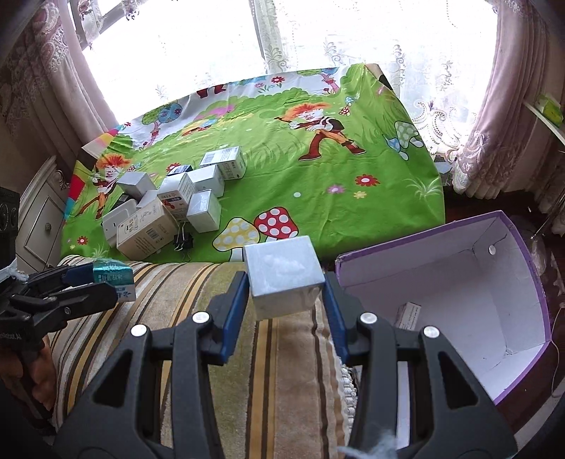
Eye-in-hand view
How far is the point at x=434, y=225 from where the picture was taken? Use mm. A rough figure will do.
approximately 242 mm
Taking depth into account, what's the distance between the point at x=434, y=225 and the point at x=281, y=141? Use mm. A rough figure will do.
approximately 315 mm
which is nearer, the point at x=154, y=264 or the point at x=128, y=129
the point at x=154, y=264
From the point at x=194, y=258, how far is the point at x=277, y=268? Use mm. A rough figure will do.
approximately 199 mm
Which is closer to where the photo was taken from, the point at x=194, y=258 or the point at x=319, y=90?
the point at x=194, y=258
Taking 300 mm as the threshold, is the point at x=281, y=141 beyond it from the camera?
yep
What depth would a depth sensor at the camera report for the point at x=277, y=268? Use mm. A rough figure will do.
approximately 115 mm
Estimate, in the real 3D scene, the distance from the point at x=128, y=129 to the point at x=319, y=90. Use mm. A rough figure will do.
approximately 680 mm
